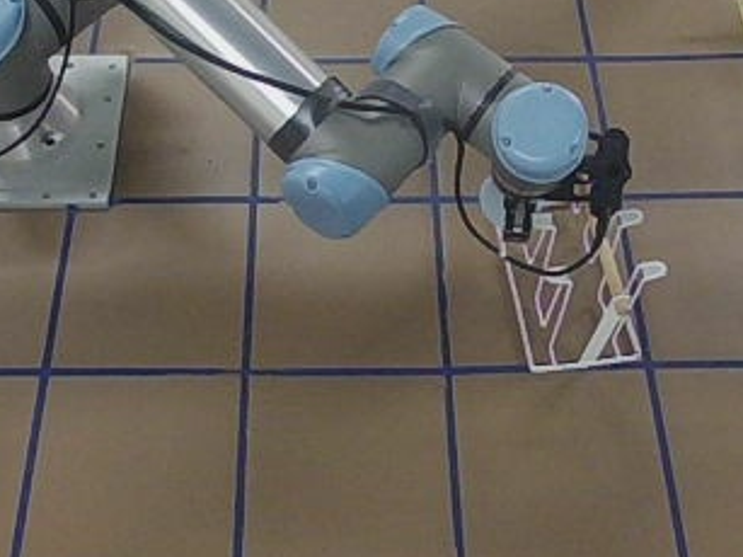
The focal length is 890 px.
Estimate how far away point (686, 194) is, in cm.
118.1
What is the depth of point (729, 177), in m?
1.19
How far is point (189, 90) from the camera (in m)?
1.27
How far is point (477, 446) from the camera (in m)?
1.01
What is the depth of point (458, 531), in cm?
97.1
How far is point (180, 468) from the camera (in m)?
1.01
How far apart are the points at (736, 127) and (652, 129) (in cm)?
11.7
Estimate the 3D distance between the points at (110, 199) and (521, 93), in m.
0.65
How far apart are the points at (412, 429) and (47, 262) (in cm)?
50.7
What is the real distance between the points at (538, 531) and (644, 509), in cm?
12.1
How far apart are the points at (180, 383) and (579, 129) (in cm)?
57.7
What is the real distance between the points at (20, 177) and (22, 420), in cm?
33.1
